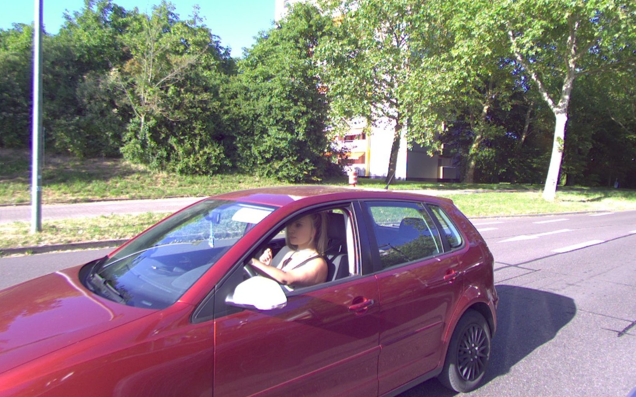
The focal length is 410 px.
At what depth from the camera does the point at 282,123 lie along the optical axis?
73.4 feet

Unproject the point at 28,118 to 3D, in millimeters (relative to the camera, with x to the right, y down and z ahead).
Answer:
(-12840, -3417, 18224)

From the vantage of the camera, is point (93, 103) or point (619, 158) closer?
point (93, 103)

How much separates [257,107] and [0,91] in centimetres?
1154

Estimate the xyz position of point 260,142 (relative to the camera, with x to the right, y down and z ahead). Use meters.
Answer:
(-3.06, -2.85, 21.79)

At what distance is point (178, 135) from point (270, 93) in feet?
18.6

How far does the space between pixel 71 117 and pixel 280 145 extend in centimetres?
980

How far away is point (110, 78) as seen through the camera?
729 inches

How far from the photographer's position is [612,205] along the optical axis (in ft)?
72.4

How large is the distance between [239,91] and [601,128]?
131ft

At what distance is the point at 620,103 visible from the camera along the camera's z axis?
35246mm

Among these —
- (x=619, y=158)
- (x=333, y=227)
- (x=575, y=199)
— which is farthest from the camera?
(x=619, y=158)

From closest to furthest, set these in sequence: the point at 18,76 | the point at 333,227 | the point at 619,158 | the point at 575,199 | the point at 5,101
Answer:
the point at 333,227 < the point at 5,101 < the point at 18,76 < the point at 575,199 < the point at 619,158

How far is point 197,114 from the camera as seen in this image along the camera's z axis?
827 inches

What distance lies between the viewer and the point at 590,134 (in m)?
41.8

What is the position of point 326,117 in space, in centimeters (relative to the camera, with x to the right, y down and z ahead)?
(52, -475, 2498)

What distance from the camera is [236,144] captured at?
22.3m

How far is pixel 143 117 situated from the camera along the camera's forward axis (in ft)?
62.9

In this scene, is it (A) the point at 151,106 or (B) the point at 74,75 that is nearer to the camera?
(A) the point at 151,106

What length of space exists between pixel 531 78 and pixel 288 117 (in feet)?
55.7

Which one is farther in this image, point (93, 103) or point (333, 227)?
point (93, 103)

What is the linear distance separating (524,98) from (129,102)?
37524mm

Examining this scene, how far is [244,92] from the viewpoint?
23.0m
